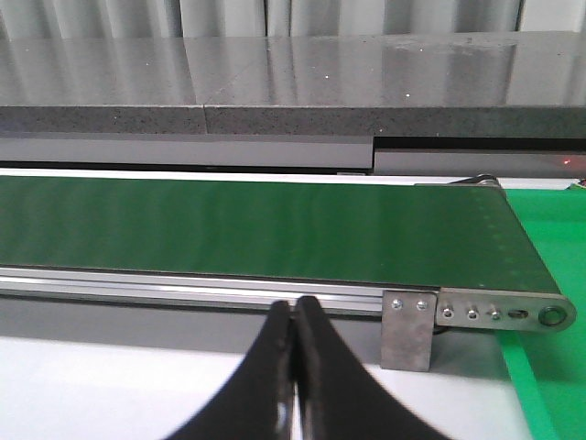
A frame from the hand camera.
Which lies at a shorter distance from the camera: the surface at (x=15, y=159) or the surface at (x=103, y=369)?
The surface at (x=103, y=369).

Please tell me whether the metal bracket at (x=408, y=329) or the surface at (x=345, y=162) is farther from the camera. It may not be in the frame, in which case answer "none".
The surface at (x=345, y=162).

Tell me the distance from the viewpoint to the surface at (x=124, y=124).
61.4 cm.

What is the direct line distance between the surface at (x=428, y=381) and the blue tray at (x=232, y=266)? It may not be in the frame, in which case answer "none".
none

